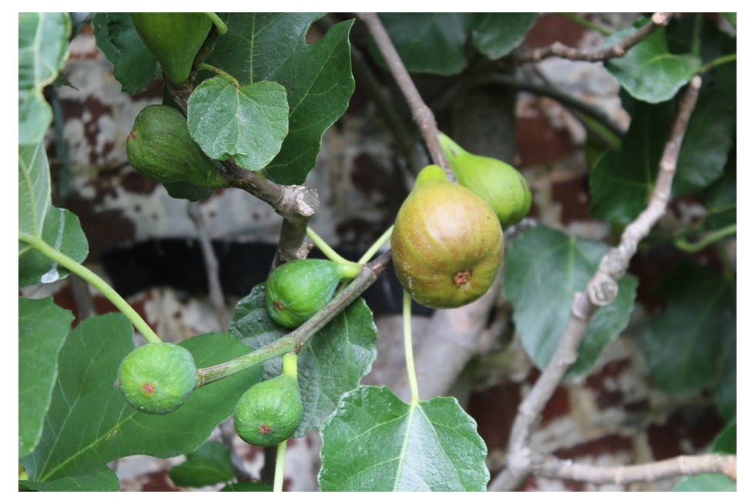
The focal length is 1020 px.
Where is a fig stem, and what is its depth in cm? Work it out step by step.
Position in the image: (94, 283)
Opposite edges: (20, 232), (161, 342)
Span in pixels = √((161 − 20)² + (342 − 232)²) = 179 px
Actual span ≈ 7.2 cm
Distance = focal length × actual span / span in pixels = 1020 × 7.2 / 179 = 41.0 cm
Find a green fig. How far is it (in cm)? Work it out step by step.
Position in the image: (446, 243)
Opposite edges: (432, 165), (457, 306)
Span in pixels = √((457 − 432)² + (306 − 165)²) = 143 px
Actual span ≈ 6.0 cm
Distance = focal length × actual span / span in pixels = 1020 × 6.0 / 143 = 42.8 cm
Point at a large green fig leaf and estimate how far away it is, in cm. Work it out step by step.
Position in the image: (109, 415)
Opposite edges: (21, 461), (259, 368)
Span in pixels = √((259 − 21)² + (461 − 368)²) = 256 px
Actual span ≈ 11.3 cm
Distance = focal length × actual span / span in pixels = 1020 × 11.3 / 256 = 45.0 cm
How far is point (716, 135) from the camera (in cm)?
64.9
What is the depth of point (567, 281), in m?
0.67
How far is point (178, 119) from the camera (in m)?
0.41
